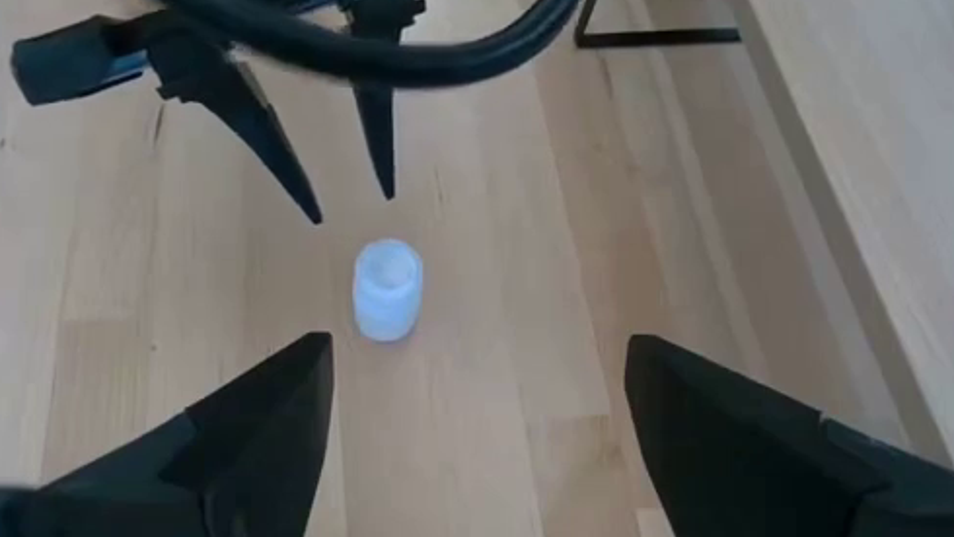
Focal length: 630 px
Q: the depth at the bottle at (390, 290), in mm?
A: Its depth is about 284 millimeters.
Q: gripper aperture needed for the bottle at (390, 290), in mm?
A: 32 millimeters wide.
